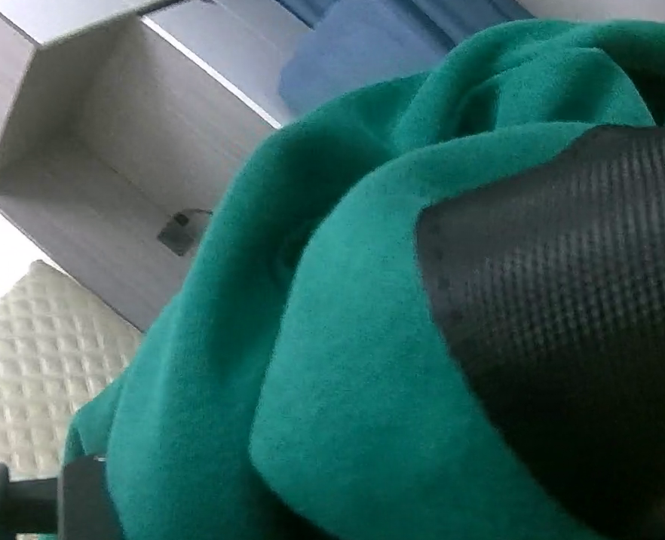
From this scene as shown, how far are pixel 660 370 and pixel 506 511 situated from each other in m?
0.021

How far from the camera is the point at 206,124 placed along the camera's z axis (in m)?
1.552

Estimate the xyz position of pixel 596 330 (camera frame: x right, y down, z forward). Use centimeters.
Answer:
(2.5, 0.5, 4.8)

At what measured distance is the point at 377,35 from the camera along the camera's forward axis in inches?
56.45

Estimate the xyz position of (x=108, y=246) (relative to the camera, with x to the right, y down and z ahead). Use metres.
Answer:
(-0.605, -0.069, 1.456)

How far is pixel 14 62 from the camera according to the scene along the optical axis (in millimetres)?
1063

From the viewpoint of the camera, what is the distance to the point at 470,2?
6.763ft

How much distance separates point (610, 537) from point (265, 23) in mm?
2208

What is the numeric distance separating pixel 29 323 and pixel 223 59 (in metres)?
0.946

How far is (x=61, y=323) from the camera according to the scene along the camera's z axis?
1.155 m

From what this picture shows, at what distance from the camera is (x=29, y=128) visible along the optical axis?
1306 mm

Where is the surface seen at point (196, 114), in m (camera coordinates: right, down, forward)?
(-0.378, -0.448, 1.543)

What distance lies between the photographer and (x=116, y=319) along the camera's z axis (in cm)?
127.9

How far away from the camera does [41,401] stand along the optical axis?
3.327 feet

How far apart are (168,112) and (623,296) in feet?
5.393

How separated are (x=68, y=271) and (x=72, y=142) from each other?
1.630 ft

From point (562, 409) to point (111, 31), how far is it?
1.596 meters

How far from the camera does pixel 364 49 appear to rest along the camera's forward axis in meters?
1.458
